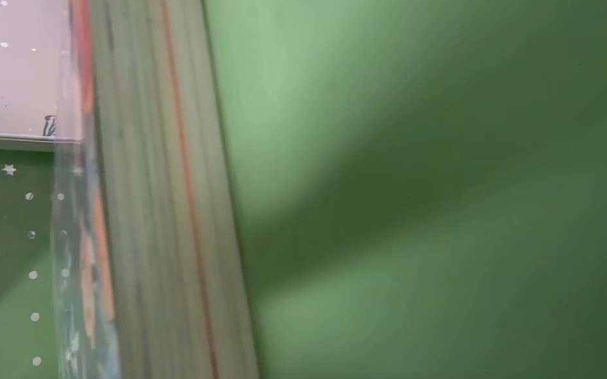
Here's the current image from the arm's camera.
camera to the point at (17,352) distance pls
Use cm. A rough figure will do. About 26 cm
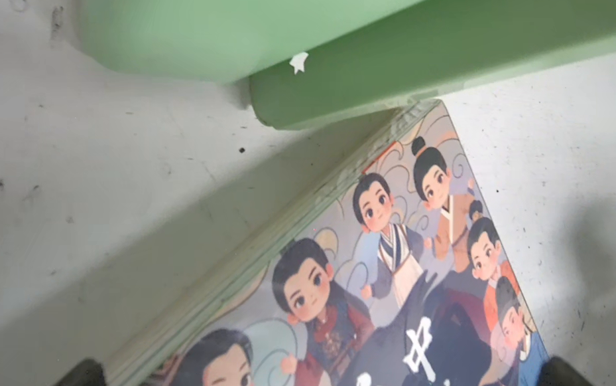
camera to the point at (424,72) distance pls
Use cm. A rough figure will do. About 10 cm
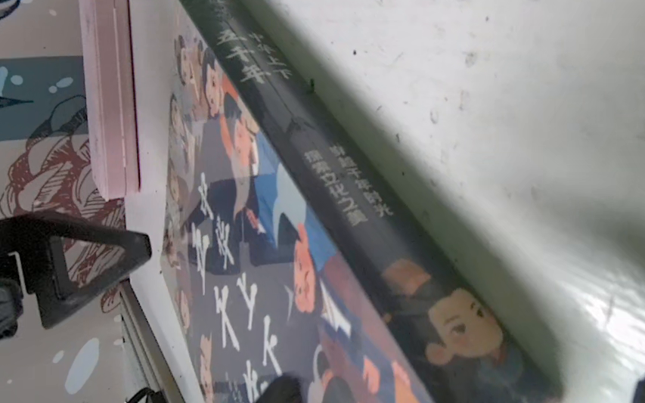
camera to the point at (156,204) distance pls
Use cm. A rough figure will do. About 51 cm
